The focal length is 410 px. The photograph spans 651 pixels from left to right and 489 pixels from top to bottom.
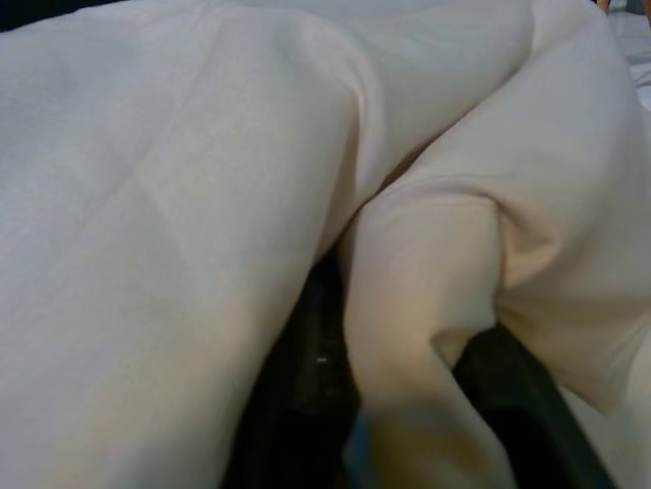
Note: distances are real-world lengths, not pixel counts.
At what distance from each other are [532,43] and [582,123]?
0.112 feet

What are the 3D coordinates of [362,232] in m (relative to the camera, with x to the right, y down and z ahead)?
(0.006, 0.000, 0.069)

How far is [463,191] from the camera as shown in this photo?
69mm

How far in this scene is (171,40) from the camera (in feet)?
0.333

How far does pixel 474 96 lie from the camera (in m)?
0.092

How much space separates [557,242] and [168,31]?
10.2cm

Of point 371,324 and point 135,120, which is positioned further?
point 135,120

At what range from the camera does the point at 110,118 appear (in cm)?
8.7

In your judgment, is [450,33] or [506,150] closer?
[506,150]

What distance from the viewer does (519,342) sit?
6.3 centimetres

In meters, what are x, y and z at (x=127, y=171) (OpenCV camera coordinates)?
(-0.035, -0.011, 0.074)

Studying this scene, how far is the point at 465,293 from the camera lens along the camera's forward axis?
0.202 feet

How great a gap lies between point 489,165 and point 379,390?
42 millimetres

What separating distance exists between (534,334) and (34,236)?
3.69 inches

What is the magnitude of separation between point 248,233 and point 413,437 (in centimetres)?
3.8

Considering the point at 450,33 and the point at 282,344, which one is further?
the point at 450,33

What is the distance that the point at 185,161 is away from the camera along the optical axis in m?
0.070

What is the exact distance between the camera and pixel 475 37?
103 millimetres

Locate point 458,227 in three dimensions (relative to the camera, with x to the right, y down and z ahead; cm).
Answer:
(2.1, -0.1, 6.6)

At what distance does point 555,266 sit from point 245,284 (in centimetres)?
5.5

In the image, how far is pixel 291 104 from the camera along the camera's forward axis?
0.073m
